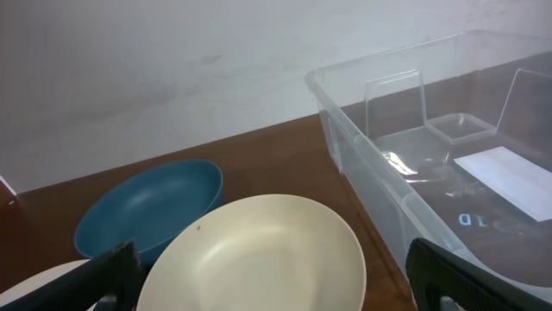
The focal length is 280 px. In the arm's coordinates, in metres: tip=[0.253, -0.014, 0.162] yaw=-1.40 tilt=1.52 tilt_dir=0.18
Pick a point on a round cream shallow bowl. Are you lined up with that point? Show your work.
Round cream shallow bowl: at (267, 256)
Spot straight below the gripper: below the image
Offset right in the image ≈ -0.048 m
Offset up in the image ≈ 0.152 m
Image right, in the arm's axes = (cos(yaw), sin(yaw)) = (cos(-1.40), sin(-1.40)) = (0.170, -0.985)
Image up, in the arm's axes = (-sin(yaw), cos(yaw)) = (0.985, 0.170)
Move = offset right × image right + offset up × image up = -0.048 × (0.170, -0.985) + 0.152 × (0.985, 0.170) = (0.142, 0.073) m
New position = tip + move = (0.253, -0.014) + (0.142, 0.073) = (0.395, 0.059) m
Length of the move = √(0.142² + 0.073²) = 0.160 m
Lined up (within 0.02 m)? 0.160 ≥ 0.02, so no
